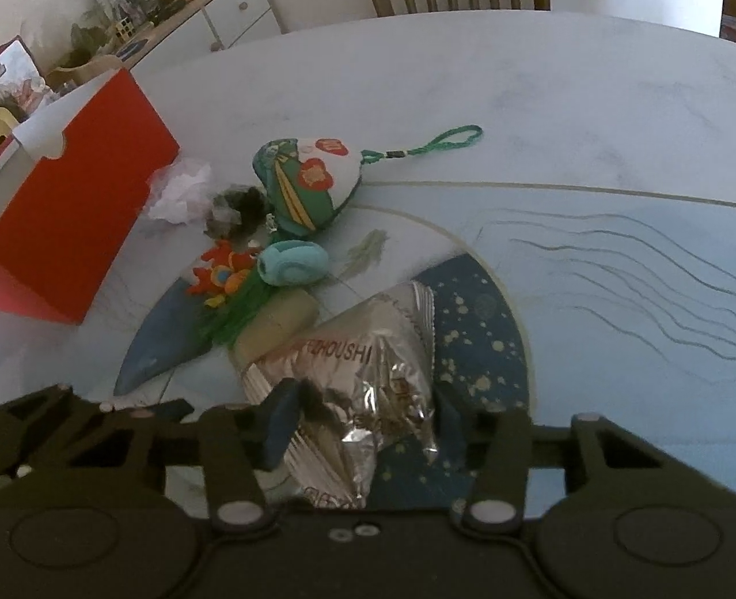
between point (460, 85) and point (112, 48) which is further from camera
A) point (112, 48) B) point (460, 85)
A
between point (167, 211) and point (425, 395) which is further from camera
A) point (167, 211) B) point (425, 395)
A
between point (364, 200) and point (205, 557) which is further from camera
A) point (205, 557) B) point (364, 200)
B
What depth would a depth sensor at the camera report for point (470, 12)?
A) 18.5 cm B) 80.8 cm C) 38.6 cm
C
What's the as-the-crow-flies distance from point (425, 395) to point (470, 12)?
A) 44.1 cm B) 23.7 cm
A
